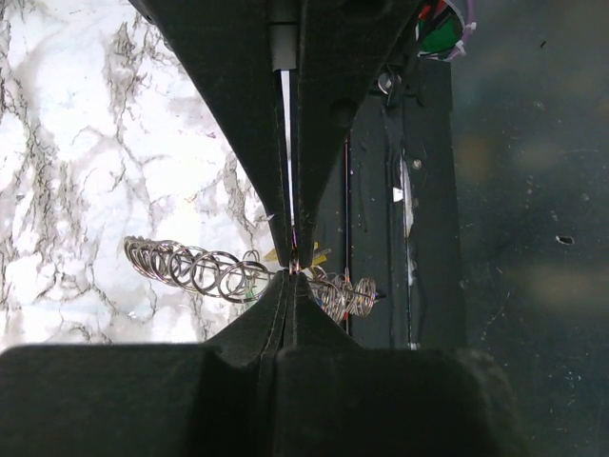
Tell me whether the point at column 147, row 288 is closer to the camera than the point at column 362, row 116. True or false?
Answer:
True
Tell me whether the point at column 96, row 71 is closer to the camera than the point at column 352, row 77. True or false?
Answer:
False
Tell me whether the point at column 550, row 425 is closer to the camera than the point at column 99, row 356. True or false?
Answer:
False
